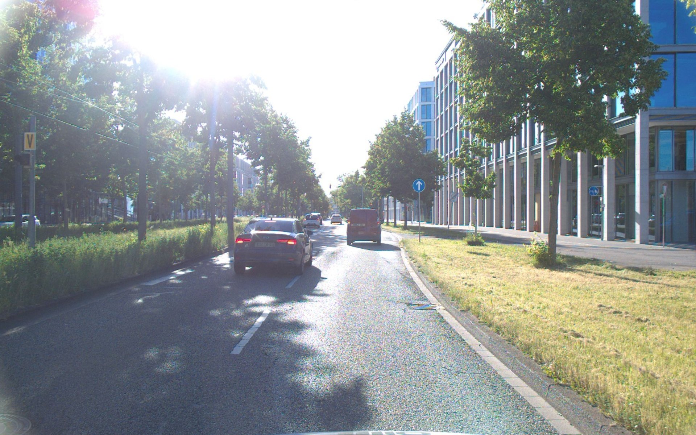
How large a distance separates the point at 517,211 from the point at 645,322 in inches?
2003

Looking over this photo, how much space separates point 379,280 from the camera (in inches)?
543

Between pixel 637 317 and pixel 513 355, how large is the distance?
2.71m

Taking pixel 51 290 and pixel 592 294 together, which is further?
pixel 592 294

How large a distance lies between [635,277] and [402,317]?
7758 mm

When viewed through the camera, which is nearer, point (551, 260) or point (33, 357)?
point (33, 357)

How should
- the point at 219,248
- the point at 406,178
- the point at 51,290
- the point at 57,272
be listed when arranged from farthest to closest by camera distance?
1. the point at 406,178
2. the point at 219,248
3. the point at 57,272
4. the point at 51,290

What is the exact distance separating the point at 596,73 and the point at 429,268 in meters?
6.84

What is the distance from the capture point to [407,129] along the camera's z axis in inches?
2202

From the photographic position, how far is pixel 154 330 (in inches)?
300

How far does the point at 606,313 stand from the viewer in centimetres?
816

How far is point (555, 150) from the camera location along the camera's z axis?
56.6ft

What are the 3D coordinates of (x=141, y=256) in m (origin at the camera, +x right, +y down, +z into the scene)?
(-5.01, 0.95, 13.80)

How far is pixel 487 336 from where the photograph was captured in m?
7.35

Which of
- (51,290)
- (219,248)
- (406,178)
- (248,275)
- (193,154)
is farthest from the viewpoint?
(193,154)

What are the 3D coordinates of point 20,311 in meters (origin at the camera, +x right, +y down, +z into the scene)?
(-4.44, 1.24, 7.81)

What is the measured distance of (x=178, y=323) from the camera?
7997 mm

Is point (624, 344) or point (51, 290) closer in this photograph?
point (624, 344)

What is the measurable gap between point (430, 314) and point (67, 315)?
5.45 meters

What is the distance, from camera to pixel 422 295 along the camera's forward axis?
1154cm

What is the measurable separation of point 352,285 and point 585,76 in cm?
982

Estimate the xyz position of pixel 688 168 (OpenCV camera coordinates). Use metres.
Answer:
(20.37, -2.63, 35.56)

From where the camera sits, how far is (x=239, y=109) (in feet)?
82.3
